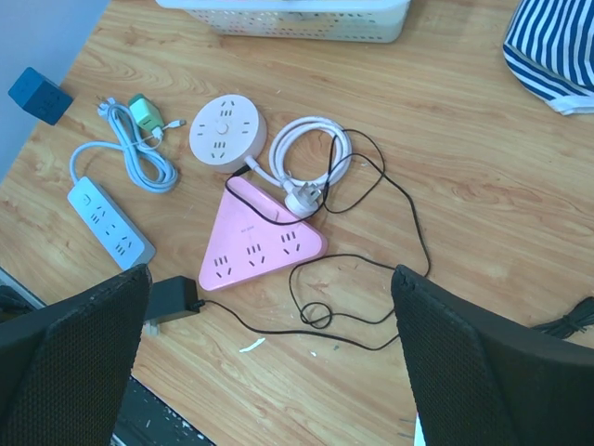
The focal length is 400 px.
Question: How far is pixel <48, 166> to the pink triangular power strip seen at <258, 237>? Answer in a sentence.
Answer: The distance separating pixel <48, 166> and the pink triangular power strip seen at <258, 237> is roughly 43.3 centimeters.

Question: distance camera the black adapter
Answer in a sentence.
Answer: The z-distance from the camera to the black adapter is 46.1 centimeters.

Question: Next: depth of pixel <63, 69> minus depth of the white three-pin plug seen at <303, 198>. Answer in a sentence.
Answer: Along the viewing axis, pixel <63, 69> lies beyond the white three-pin plug seen at <303, 198> by 29.6 centimeters.

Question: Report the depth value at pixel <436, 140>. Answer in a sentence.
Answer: Pixel <436, 140> appears at a camera distance of 44.5 centimeters.

